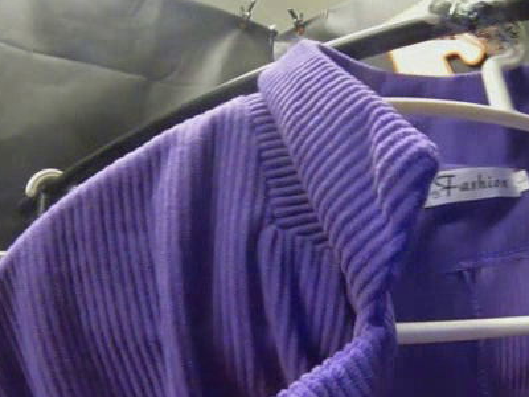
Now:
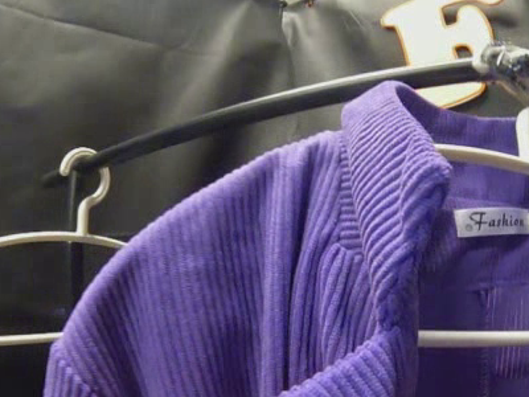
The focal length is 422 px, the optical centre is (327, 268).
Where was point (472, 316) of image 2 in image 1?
[459, 303]
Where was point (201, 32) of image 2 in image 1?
[189, 63]
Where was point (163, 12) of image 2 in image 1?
[149, 44]
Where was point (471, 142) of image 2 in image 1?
[431, 97]
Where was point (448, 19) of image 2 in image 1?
hidden
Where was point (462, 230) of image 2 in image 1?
[428, 199]
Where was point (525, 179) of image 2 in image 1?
[504, 133]
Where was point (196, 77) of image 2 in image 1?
hidden
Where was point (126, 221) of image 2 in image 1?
hidden
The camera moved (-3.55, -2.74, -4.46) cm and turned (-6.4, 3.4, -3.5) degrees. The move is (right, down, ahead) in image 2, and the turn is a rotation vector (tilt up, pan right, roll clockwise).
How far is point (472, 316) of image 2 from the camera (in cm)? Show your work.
Match in image 1: (459, 303)
Lens distortion: too large to triangulate
Depth ≈ 21.4 cm
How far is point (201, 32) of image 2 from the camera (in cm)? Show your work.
Match in image 1: (189, 63)
Lens distortion: too large to triangulate
Depth ≈ 69.3 cm
